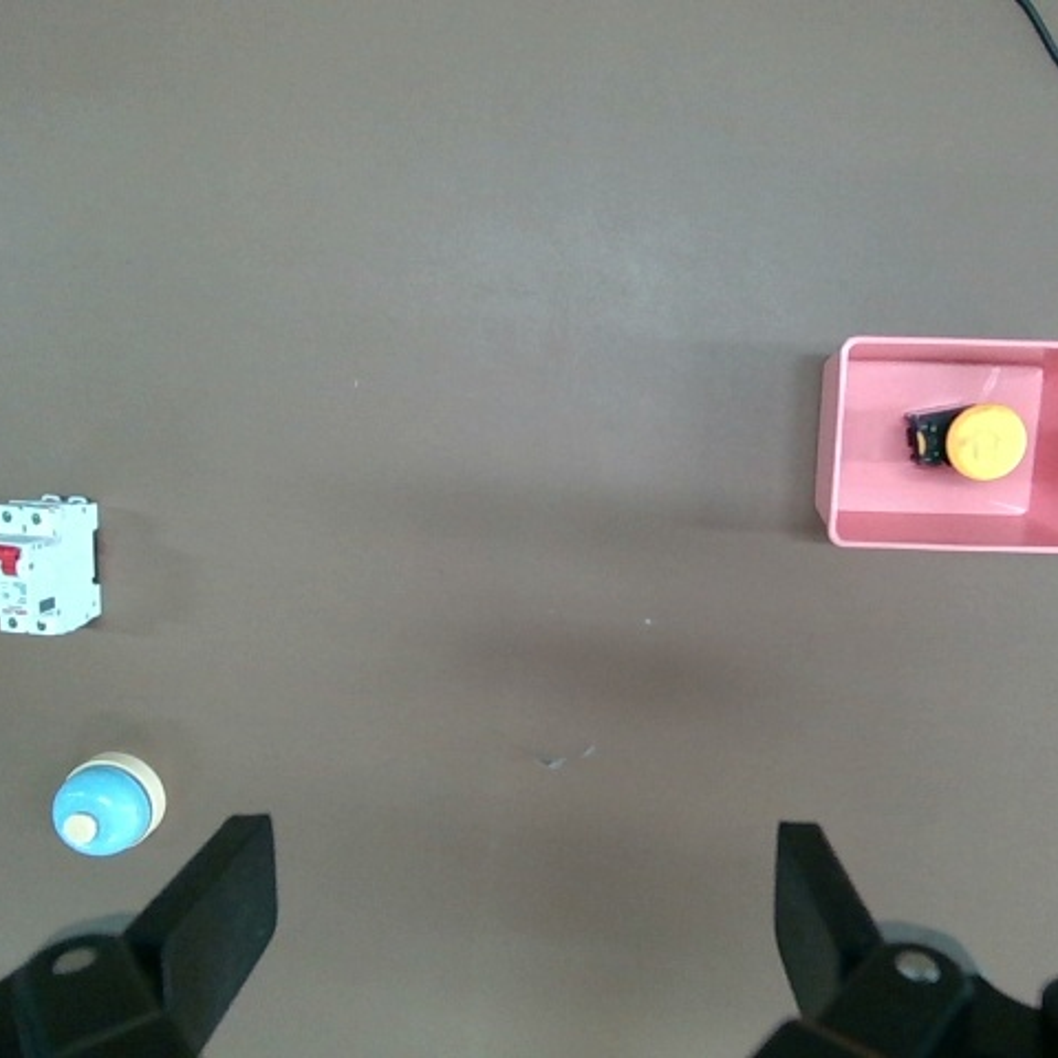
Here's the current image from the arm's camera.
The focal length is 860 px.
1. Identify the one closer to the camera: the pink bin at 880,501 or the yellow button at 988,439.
yellow button
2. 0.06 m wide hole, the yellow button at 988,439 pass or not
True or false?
True.
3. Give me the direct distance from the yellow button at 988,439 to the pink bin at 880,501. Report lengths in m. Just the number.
0.09
